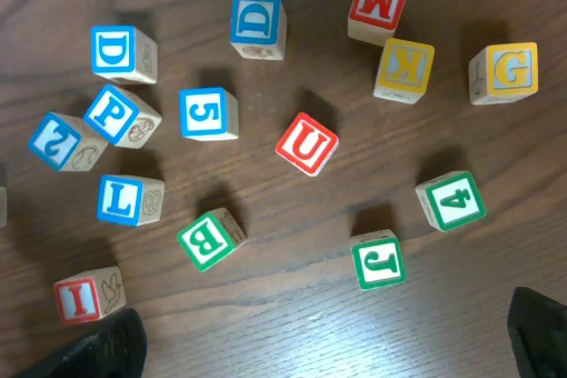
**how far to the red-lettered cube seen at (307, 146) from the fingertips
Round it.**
15 cm

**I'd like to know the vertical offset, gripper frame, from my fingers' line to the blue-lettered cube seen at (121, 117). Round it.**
2 cm up

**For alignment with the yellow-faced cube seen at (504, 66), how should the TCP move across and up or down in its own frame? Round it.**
11 cm to the right and 5 cm up

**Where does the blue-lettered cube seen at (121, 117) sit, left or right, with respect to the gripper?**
Left

